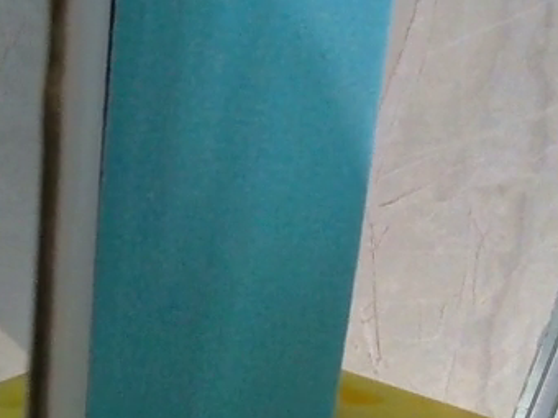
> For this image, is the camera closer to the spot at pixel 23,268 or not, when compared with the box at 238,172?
No.
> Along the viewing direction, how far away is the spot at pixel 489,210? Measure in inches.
About 9.2 inches.
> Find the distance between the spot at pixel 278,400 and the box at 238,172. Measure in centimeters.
About 2.5 centimeters.
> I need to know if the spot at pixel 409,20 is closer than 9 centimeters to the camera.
No.
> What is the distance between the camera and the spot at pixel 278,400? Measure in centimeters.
About 6.8 centimeters.
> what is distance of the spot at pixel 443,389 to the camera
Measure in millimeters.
About 246 millimeters.
